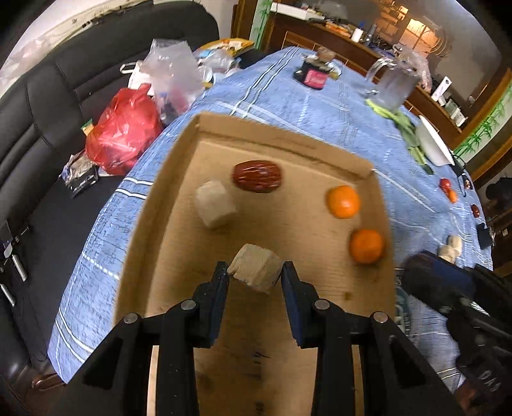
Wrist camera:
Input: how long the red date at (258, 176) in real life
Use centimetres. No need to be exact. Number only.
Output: 4
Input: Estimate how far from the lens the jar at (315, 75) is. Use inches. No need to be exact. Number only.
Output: 11
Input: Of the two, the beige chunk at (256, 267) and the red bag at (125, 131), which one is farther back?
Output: red bag
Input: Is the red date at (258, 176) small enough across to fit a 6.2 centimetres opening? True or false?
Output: true
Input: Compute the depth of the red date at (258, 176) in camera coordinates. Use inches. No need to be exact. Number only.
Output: 7
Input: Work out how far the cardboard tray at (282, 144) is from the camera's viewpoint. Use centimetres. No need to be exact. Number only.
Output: 19
